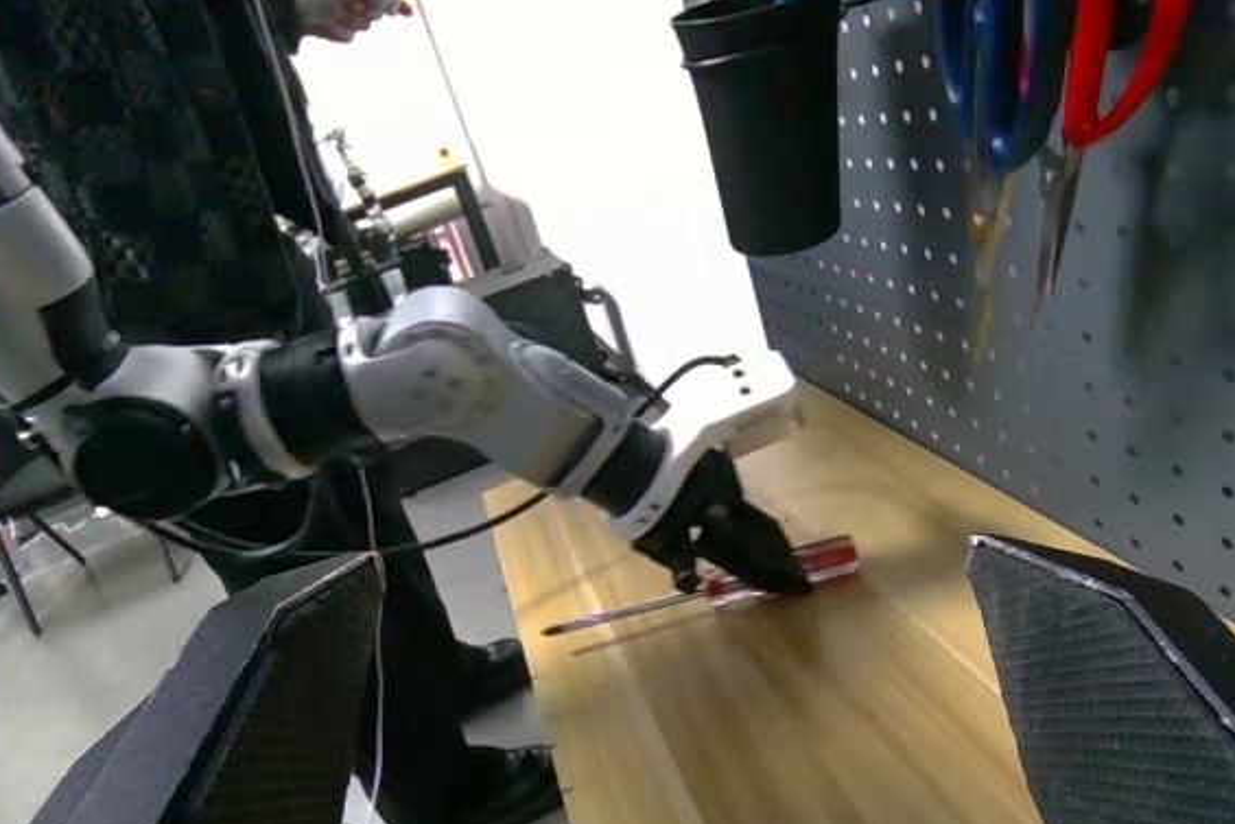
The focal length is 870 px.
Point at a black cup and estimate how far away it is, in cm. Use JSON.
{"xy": [757, 57], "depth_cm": 39.8}
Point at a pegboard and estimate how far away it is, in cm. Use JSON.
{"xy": [1142, 412], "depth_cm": 35.8}
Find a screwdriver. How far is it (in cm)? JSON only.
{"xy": [831, 560], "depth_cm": 47.4}
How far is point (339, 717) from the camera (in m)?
0.086
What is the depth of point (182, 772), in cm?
6.0
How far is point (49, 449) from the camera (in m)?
0.384
